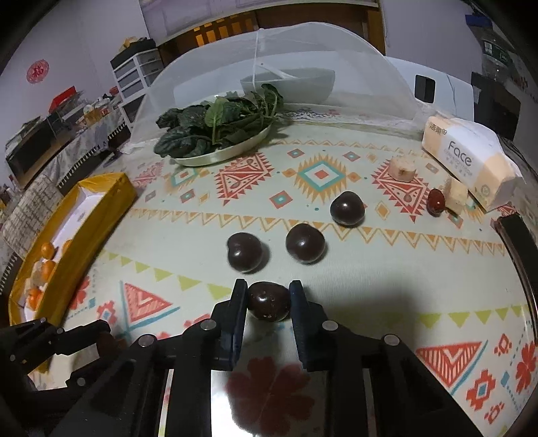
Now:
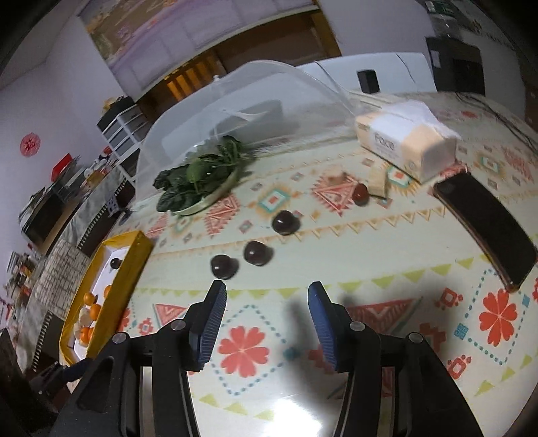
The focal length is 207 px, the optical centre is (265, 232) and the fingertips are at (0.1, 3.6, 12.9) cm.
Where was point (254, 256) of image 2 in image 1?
[304, 248]
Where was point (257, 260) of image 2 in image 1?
[307, 254]
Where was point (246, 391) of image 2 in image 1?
out of view
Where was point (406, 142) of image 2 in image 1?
[487, 163]
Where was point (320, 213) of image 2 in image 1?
[389, 210]
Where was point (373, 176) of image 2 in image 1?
[456, 187]
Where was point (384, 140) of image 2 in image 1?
[461, 152]
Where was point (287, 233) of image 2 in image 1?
[349, 225]
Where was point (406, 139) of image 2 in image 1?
[487, 160]
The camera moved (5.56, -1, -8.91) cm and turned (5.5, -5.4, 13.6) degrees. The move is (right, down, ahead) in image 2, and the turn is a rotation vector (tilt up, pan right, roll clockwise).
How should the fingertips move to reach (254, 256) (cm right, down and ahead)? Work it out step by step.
In image 1: (304, 248)
Lens distortion: small
Without the rotation = (304, 248) rotated by (-5.5, 5.4, -13.6) degrees = (330, 256)
Parallax in x = 330 − 254 = 76 px
Pixels from centre = 330 − 265 = 65 px
Depth = (focal length × move right − pixels from centre × move ahead) / parallax = (207 × 5.56 − 65 × (-8.91)) / 76 = (1150.92 − (-579.15)) / 76 = 1730.07 / 76 = 22.8 cm
Right of the camera = (x − centre x) × depth / focal length = (254 − 265) × 22.8 / 207 = -1.2 cm
Down from the camera = (y − centre y) × depth / focal length = (256 − 232) × 22.8 / 207 = 2.6 cm
From the fingertips = (right, down, depth) − fingertips = (-1.2, 2.6, 22.8) − (0.1, 3.6, 12.9) = (-1.3, -1.0, 9.9) cm
Between the fingers? no
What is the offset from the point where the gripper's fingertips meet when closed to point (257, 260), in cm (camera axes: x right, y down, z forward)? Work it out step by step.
In image 1: (307, 254)
Lens distortion: small
Without the rotation = (307, 254) rotated by (-5.5, 5.4, -13.6) degrees = (335, 262)
Parallax in x = 335 − 257 = 78 px
Pixels from centre = 335 − 265 = 70 px
Depth = (focal length × move right − pixels from centre × move ahead) / parallax = (207 × 5.56 − 70 × (-8.91)) / 78 = (1150.92 − (-623.7)) / 78 = 1774.62 / 78 = 22.8 cm
Right of the camera = (x − centre x) × depth / focal length = (257 − 265) × 22.8 / 207 = -0.9 cm
Down from the camera = (y − centre y) × depth / focal length = (260 − 232) × 22.8 / 207 = 3.1 cm
From the fingertips = (right, down, depth) − fingertips = (-0.9, 3.1, 22.8) − (0.1, 3.6, 12.9) = (-1.0, -0.5, 9.9) cm
Between the fingers? no
